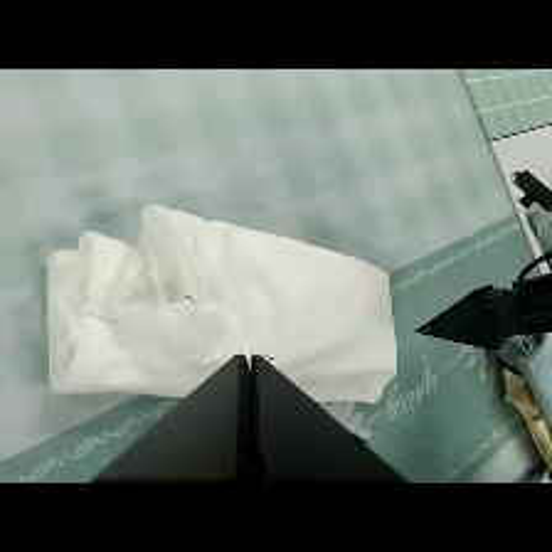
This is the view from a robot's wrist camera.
closest between the surface at (x=427, y=235) and the surface at (x=149, y=107) - The surface at (x=149, y=107).
camera range to the surface at (x=82, y=85) - 53 cm.
viewer distance to the surface at (x=129, y=156) - 53 cm.
Euclidean distance the surface at (x=250, y=149) to the surface at (x=149, y=107) - 11 cm.
the surface at (x=405, y=296) range from camera - 70 cm.
the surface at (x=250, y=149) depth from viewpoint - 62 cm.
